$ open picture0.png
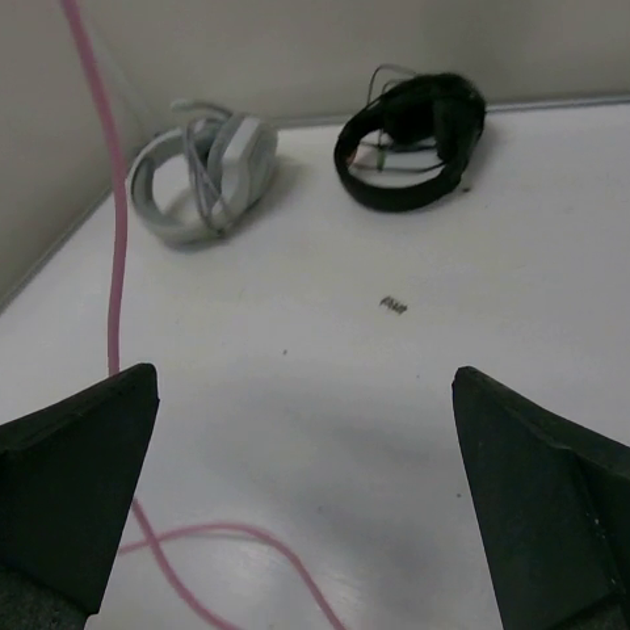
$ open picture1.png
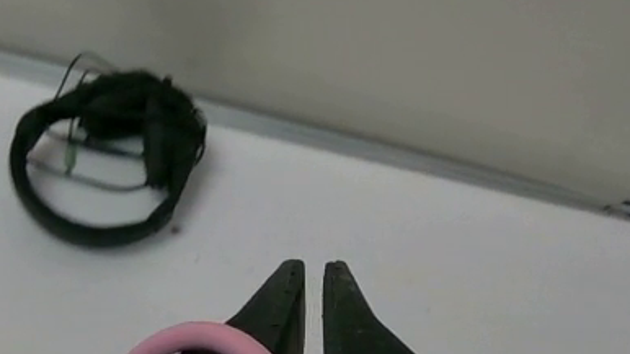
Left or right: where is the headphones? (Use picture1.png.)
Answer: left
